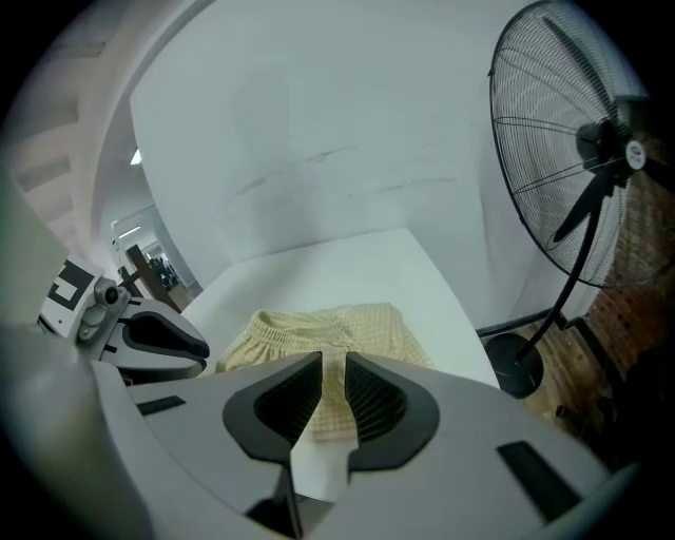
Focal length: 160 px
- range to the spot at pixel 315,251: 19.0 inches
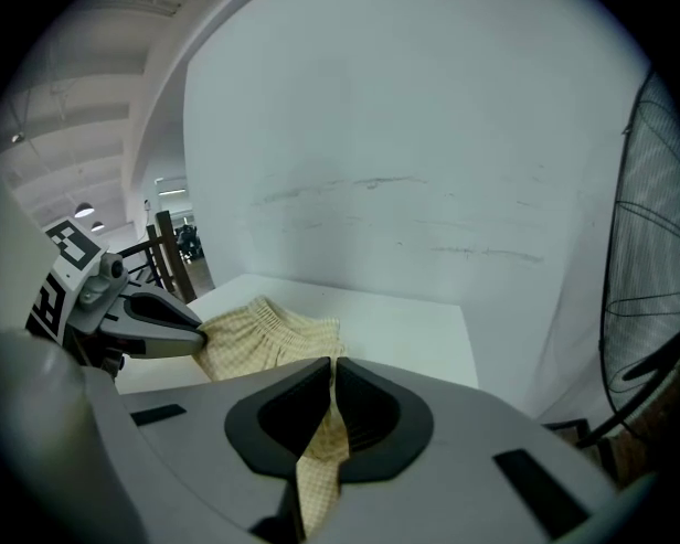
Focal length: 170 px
- range to the spot at pixel 312,204: 17.3 inches
